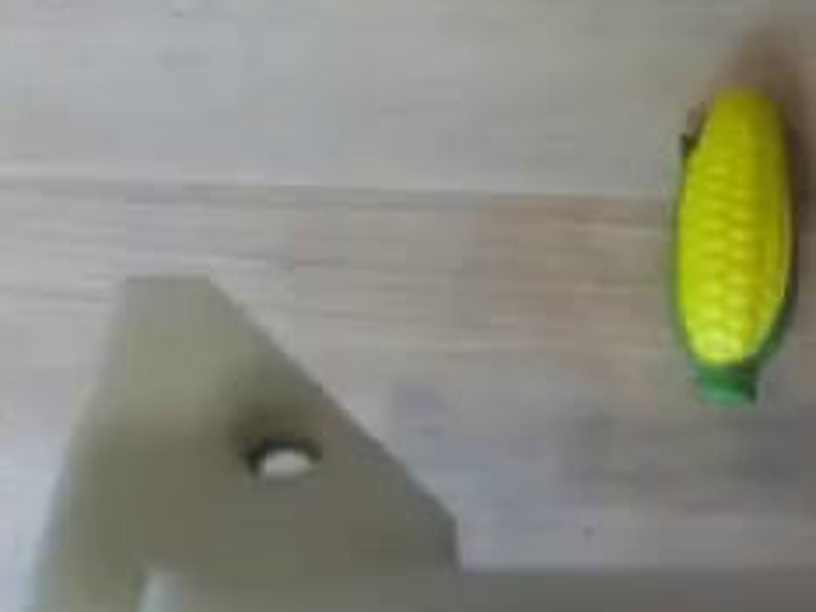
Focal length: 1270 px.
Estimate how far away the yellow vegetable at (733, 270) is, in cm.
37.1
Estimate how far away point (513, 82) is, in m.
0.411
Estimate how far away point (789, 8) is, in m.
0.409
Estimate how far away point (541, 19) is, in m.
0.417
